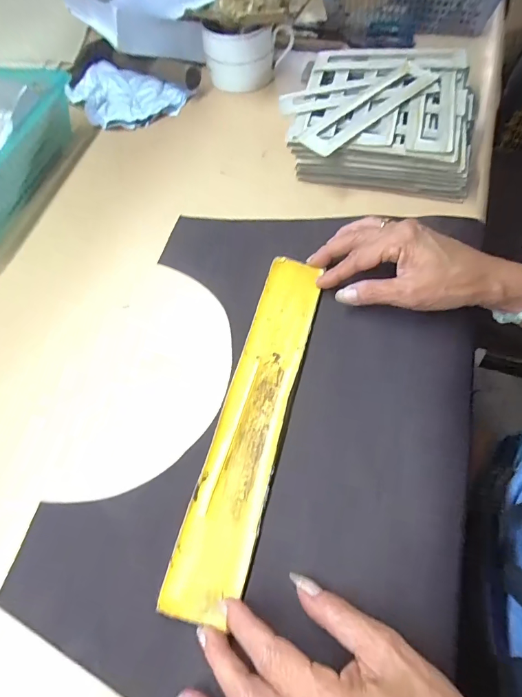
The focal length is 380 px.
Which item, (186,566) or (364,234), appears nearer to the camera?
(186,566)

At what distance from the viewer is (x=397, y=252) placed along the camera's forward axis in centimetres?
28.4

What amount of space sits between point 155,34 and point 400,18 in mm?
321

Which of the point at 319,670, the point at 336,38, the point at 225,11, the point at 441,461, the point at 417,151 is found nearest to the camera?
the point at 319,670

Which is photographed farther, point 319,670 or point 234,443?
point 234,443

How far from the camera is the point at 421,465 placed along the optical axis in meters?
0.311

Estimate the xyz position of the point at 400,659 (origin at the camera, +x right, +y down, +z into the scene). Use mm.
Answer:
(66, 147, 178)

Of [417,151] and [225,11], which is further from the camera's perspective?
[225,11]

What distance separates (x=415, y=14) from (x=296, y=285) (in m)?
0.449

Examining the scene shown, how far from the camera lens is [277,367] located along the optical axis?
11.59 inches

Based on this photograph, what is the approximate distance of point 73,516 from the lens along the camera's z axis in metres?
0.258

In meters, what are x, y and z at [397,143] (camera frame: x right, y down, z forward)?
(0.126, -0.187, 0.352)

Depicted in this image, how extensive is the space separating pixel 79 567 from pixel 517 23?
5.689 ft

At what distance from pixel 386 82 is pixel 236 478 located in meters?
0.410

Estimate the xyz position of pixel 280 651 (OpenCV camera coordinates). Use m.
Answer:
(0.009, 0.144, 0.181)

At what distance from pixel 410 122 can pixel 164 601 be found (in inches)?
17.02

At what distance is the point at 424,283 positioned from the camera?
0.272 m

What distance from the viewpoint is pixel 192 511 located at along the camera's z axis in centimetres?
24.8

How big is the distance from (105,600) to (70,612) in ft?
0.065

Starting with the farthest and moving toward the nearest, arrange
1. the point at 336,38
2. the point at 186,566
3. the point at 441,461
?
1. the point at 336,38
2. the point at 441,461
3. the point at 186,566

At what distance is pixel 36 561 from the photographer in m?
0.242

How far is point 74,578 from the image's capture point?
0.240m

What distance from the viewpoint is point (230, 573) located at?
227mm
